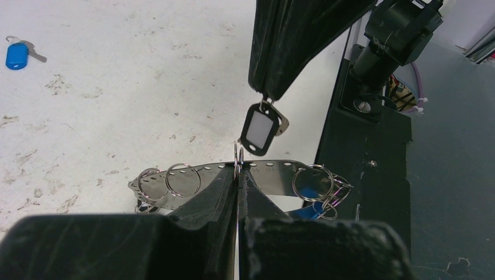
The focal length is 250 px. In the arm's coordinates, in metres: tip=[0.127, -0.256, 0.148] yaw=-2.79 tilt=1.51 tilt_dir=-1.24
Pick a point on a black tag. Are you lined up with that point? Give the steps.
Black tag: pixel (260, 129)
Where the gripper would land if it went straight down: (213, 236)
Gap right in the picture ≈ 0.011 m
Gap up in the picture ≈ 0.025 m
Picture right, in the arm's axes = (cos(yaw), sin(yaw)) = (cos(-2.79), sin(-2.79)) = (-0.939, -0.344)
Picture up, in the arm's axes = (-sin(yaw), cos(yaw)) = (0.344, -0.939)
Move = gap right · picture right + gap up · picture up = 0.011 · (-0.939, -0.344) + 0.025 · (0.344, -0.939) = (-0.002, -0.027) m
Target = tip + move = (0.127, -0.256) + (-0.002, -0.027) = (0.125, -0.283) m
Distance to move = √((-0.002)² + (-0.027)²) = 0.027 m
Lined up (within 0.02 m)? 0.027 ≥ 0.02, so no
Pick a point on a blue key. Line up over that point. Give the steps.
Blue key: pixel (16, 61)
Where the gripper would land if it went straight down: (213, 236)
Gap right in the picture ≈ -0.278 m
Gap up in the picture ≈ 0.202 m
Picture right, in the arm's axes = (cos(yaw), sin(yaw)) = (cos(-2.79), sin(-2.79)) = (-0.939, -0.344)
Picture up, in the arm's axes = (-sin(yaw), cos(yaw)) = (0.344, -0.939)
Move = gap right · picture right + gap up · picture up = -0.278 · (-0.939, -0.344) + 0.202 · (0.344, -0.939) = (0.331, -0.094) m
Target = tip + move = (0.127, -0.256) + (0.331, -0.094) = (0.458, -0.350) m
Distance to move = √(0.331² + (-0.094)²) = 0.344 m
Lined up already (within 0.02 m)? 0.344 ≥ 0.02, so no
